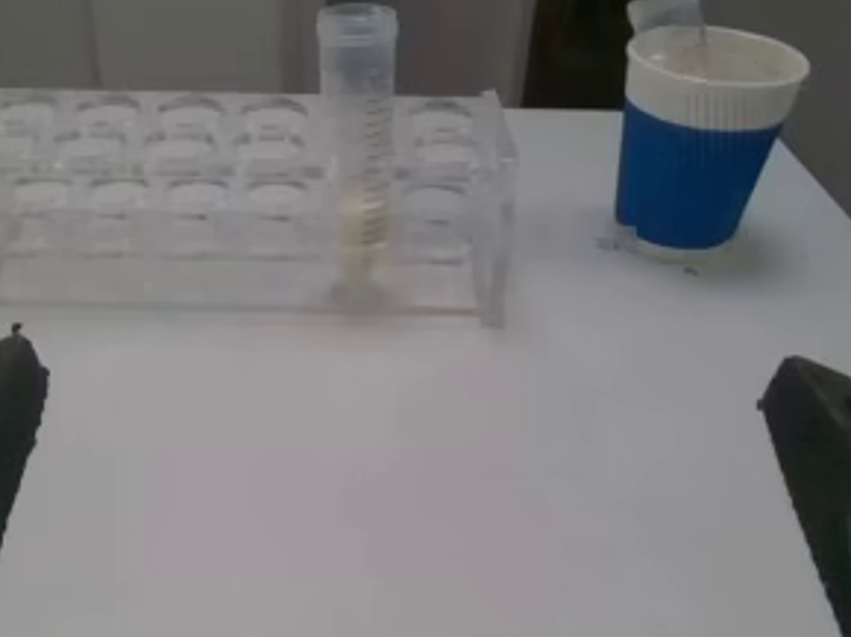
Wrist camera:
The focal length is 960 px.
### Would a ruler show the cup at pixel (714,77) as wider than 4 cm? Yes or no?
yes

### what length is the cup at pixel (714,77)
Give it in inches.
~4.0 in

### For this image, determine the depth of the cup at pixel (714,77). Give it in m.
~0.435 m

